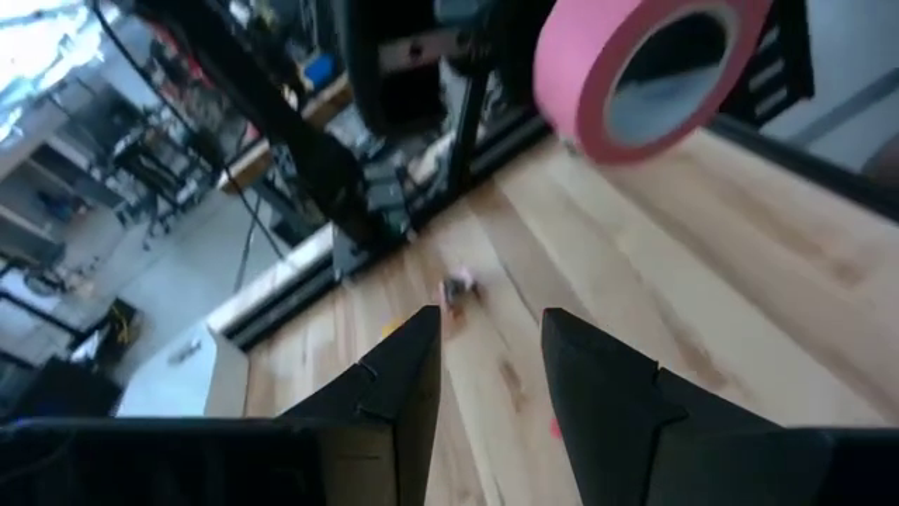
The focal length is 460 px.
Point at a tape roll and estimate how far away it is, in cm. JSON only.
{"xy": [613, 35], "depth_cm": 11.1}
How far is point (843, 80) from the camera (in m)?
1.445
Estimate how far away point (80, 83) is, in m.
4.280
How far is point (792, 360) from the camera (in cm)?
26.4
